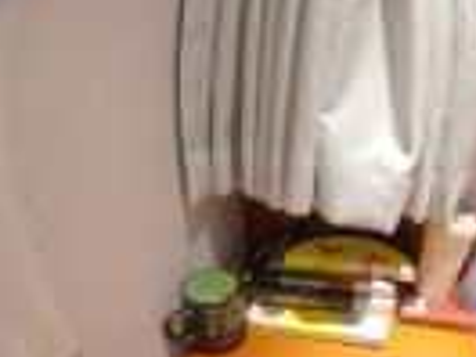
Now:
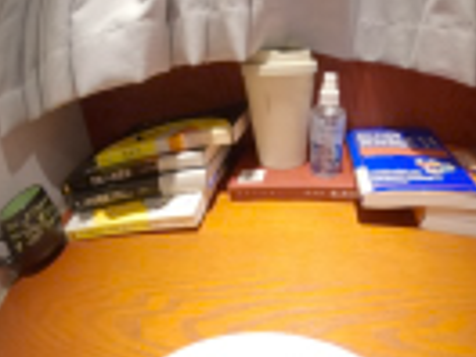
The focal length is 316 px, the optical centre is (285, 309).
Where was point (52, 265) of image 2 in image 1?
[234, 351]
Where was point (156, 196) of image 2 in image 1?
[348, 312]
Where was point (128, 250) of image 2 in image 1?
[324, 356]
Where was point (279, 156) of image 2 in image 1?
[435, 291]
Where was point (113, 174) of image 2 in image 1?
[307, 281]
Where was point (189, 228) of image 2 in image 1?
[377, 347]
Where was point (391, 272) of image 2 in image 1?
out of view
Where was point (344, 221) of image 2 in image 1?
out of view
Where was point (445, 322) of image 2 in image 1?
out of view
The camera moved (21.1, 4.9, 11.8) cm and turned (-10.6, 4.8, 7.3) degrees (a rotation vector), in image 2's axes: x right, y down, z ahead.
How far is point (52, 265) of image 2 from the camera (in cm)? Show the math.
Match in image 1: (234, 351)
Lens distortion: too large to triangulate
Depth by eye ≈ 33.9 cm
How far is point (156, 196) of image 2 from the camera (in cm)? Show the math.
Match in image 1: (348, 312)
Lens distortion: too large to triangulate
Depth by eye ≈ 35.5 cm
